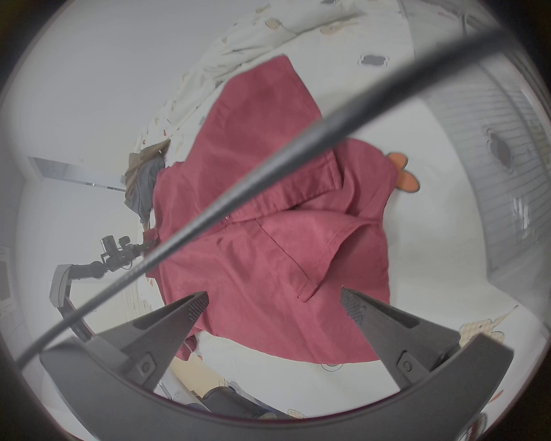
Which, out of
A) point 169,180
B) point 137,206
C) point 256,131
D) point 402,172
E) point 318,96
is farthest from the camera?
point 137,206

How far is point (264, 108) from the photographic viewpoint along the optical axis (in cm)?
12.1

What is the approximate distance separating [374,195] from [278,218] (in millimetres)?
93

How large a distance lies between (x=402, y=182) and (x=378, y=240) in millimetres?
56

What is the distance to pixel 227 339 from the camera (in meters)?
0.205

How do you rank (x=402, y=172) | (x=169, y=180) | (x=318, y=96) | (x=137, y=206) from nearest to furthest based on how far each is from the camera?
(x=402, y=172) → (x=318, y=96) → (x=169, y=180) → (x=137, y=206)

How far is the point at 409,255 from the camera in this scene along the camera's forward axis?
0.095 meters

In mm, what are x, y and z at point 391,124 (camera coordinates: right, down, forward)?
(117, -97, 109)

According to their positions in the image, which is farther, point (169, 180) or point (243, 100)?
point (169, 180)

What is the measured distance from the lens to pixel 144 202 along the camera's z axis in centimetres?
54.4

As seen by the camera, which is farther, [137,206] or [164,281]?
[137,206]

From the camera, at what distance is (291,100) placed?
11.3 centimetres

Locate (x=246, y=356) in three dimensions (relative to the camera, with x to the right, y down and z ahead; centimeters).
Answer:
(-4.3, 20.7, 17.7)

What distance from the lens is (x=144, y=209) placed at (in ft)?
1.832

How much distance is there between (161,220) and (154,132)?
0.809 meters

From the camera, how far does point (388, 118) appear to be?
0.362 ft

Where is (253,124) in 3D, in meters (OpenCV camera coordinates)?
(-0.020, -0.094, 0.130)

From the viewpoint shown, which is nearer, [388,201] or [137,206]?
[388,201]

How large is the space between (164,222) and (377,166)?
52.4 centimetres

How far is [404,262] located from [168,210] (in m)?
0.484

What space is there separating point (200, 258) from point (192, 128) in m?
0.459

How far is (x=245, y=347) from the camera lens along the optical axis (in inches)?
7.09

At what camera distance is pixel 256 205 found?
0.159 meters
